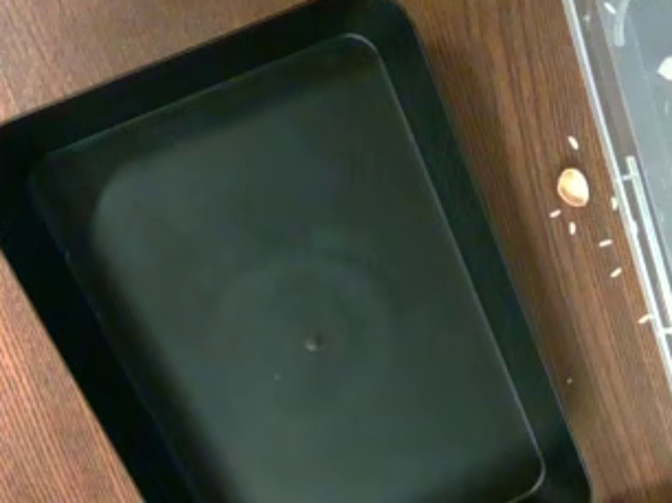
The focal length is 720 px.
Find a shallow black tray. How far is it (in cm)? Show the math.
Location: (229, 205)
Edges: (100, 418), (500, 259)
Apparent size = sqrt((500 - 100)^2 + (418 - 259)^2) = 430 px
True size ≈ 19.9 cm
Depth = focal length * true size / apparent size = 720 * 19.9 / 430 = 33.3 cm
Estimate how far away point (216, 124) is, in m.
0.322
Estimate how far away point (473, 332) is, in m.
0.364
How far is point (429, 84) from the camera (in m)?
0.315
